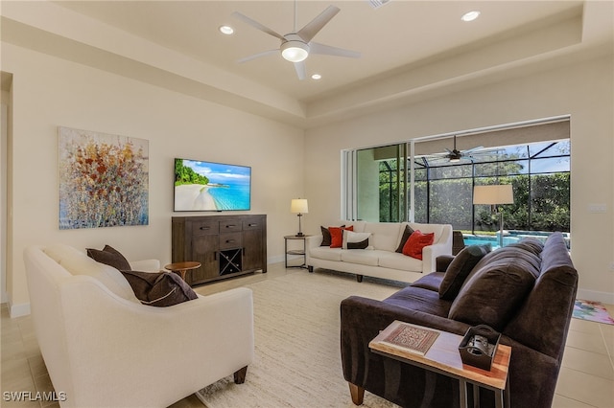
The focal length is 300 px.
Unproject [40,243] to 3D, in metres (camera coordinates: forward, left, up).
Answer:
(3.39, 3.02, -0.45)

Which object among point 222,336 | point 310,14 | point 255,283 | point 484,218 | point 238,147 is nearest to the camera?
point 222,336

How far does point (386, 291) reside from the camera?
405 centimetres

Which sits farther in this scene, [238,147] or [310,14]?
[238,147]

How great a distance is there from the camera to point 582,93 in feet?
12.3

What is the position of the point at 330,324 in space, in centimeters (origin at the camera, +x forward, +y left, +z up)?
(296, -23, -119)

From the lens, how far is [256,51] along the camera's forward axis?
13.2ft

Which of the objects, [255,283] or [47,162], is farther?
[255,283]

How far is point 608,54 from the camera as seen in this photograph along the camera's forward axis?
11.7ft

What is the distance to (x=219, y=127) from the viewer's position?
5.18 meters

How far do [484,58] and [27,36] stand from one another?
208 inches

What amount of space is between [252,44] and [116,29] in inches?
61.0

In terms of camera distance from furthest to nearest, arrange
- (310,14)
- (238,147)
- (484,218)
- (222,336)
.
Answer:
1. (484,218)
2. (238,147)
3. (310,14)
4. (222,336)

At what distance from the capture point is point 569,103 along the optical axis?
3.83 meters

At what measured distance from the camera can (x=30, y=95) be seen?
333 cm

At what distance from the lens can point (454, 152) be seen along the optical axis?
577 cm

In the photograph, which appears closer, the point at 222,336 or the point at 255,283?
the point at 222,336

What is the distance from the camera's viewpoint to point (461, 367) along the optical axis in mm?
1061

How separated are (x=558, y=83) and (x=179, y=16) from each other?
4.74 meters

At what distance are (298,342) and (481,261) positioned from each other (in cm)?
159

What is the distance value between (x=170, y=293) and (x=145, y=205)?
307 centimetres

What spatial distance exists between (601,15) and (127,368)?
4709 mm

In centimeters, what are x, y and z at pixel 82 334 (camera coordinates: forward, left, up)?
(129, 97, -57)
